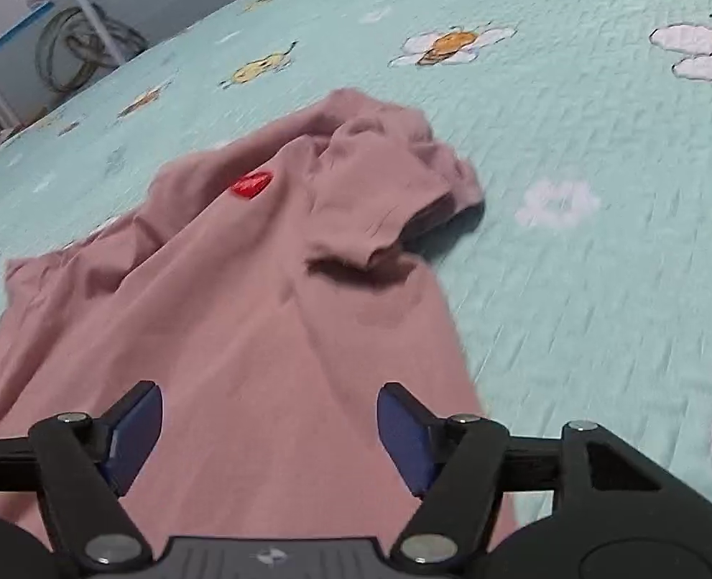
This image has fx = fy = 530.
Point (319, 290) is how far from the camera? Tell me briefly. Its depth is about 31.5cm.
depth check: point (282, 99) beyond point (417, 202)? Yes.
What distance separates point (315, 182) from the camera? Tell me briefly. 36.6cm or so.
Okay, point (431, 102) versus point (567, 252): which one's closer to the camera? Tell me briefly. Point (567, 252) is the nearer one.
How far back from the lens is point (73, 120)? Tell me briefly. I'd estimate 117.7cm.
